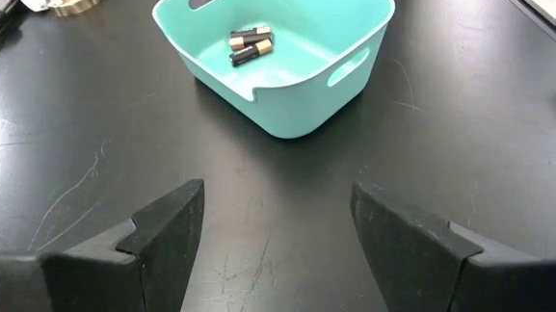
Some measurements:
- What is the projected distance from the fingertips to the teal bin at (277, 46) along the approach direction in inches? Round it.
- 13 inches.
